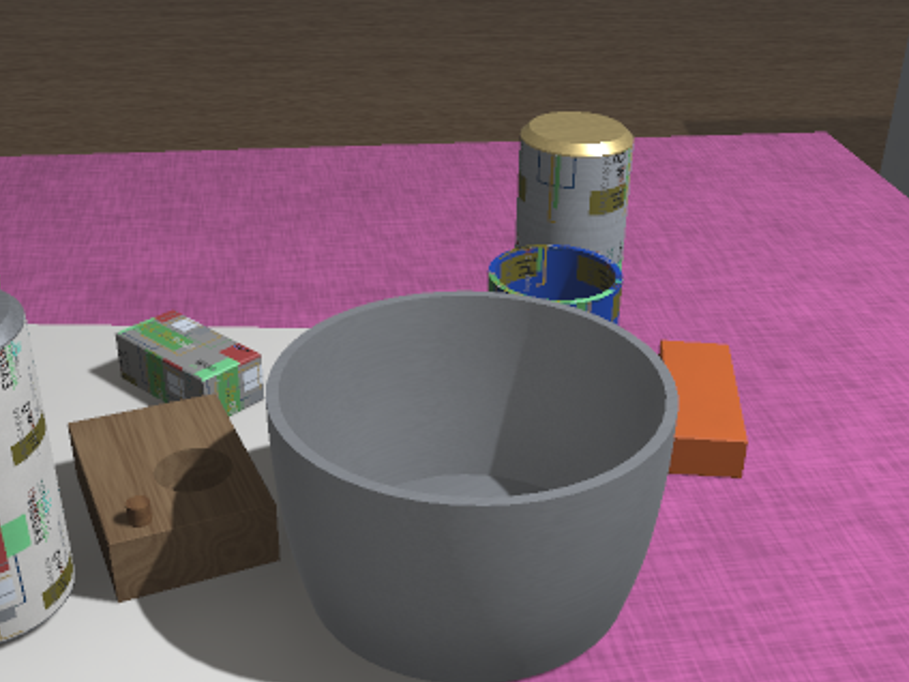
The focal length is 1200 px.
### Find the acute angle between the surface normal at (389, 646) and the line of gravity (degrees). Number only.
77

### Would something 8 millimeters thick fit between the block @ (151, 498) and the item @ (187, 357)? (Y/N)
Y.

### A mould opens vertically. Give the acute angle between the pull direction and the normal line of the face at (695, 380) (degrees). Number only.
0

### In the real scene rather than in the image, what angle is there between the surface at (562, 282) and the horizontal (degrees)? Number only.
90

